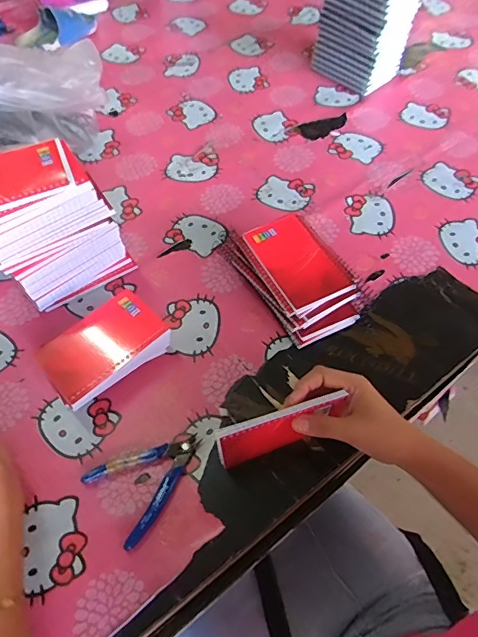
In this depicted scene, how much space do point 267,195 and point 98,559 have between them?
53.7 cm

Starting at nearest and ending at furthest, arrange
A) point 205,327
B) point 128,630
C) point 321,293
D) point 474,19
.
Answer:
point 128,630 < point 321,293 < point 205,327 < point 474,19

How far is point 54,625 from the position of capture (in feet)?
1.366

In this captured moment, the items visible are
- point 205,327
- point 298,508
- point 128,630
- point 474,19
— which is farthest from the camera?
point 474,19

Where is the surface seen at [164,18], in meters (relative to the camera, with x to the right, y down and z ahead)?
(-0.169, -0.679, 1.038)

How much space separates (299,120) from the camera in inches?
32.49

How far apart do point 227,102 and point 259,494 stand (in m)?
0.693

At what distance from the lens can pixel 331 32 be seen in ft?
2.751

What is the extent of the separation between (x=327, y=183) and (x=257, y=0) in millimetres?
643

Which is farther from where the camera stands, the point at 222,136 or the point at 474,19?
the point at 474,19

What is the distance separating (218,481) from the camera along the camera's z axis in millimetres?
485

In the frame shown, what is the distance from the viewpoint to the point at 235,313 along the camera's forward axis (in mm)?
600

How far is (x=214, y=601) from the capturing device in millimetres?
449

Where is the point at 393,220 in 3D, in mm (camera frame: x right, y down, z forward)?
(232, -147, 687)

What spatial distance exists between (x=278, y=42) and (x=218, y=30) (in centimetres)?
14.6

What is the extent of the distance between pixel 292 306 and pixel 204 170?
338 mm

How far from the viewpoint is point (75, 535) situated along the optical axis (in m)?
0.455

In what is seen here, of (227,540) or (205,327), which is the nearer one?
(227,540)

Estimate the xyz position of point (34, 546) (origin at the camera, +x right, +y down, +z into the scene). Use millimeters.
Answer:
(-201, 224, 450)

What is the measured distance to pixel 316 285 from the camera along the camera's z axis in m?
0.529

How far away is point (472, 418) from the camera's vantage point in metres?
1.506

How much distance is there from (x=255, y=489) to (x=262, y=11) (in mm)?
1070

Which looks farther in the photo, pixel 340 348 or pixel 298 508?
pixel 340 348
